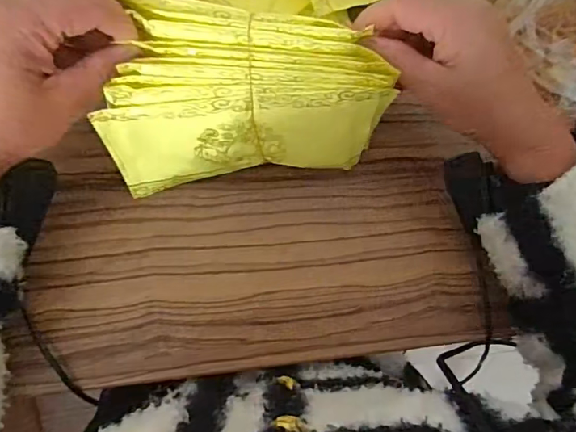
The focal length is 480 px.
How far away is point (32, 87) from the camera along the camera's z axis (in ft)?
0.842

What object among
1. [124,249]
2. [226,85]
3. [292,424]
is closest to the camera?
[292,424]

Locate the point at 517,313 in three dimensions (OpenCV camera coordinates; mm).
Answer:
(172, 73, 340)

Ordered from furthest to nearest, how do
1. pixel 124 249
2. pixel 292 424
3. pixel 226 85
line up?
pixel 124 249 > pixel 226 85 > pixel 292 424

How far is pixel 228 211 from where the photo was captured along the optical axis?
361 mm

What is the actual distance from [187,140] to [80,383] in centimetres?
17.2

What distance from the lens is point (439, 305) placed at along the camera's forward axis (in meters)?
0.363

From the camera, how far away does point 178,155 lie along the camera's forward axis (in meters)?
0.327

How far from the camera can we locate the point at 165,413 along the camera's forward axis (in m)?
0.270

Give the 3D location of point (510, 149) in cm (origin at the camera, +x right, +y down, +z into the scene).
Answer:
(14.4, -4.3, 29.5)

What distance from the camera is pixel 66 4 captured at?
25.9 cm

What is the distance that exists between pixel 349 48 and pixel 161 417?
24.6cm

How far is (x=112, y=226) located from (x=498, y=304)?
0.952 ft

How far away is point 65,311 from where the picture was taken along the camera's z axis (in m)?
0.333

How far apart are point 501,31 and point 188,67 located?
18.6cm

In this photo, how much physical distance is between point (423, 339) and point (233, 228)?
6.74 inches

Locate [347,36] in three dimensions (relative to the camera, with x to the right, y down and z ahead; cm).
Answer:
(4.0, -11.6, 31.0)

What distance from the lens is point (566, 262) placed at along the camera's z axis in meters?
0.288

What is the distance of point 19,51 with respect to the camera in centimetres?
24.7

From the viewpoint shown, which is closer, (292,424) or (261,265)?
(292,424)

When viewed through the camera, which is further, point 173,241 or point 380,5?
point 173,241

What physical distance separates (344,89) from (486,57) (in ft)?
0.285
